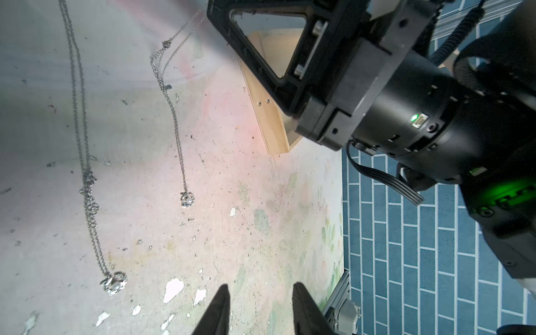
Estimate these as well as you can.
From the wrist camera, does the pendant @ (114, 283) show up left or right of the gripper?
left

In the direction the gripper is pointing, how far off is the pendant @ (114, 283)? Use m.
0.032

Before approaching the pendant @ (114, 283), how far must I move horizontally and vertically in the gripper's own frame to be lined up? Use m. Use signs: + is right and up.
(-0.113, -0.043)

